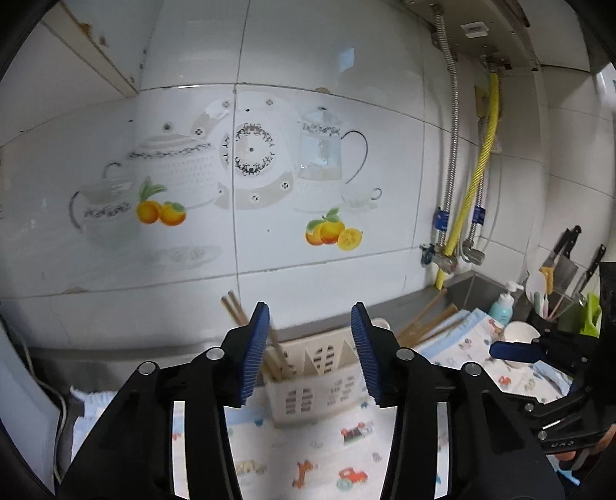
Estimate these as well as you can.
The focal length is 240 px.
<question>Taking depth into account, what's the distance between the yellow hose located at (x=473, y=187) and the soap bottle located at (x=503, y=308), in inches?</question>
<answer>My estimate is 13 in.</answer>
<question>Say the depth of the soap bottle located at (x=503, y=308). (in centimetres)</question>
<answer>Its depth is about 45 cm.</answer>
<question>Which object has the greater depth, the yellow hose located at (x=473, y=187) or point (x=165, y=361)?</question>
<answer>The yellow hose located at (x=473, y=187) lies farther out.</answer>
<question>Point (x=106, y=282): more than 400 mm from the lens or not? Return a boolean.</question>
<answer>false</answer>
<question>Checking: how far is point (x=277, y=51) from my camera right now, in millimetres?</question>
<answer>That's 228 mm.</answer>
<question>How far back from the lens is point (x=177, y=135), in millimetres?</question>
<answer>Point (x=177, y=135) sits about 222 mm away.</answer>
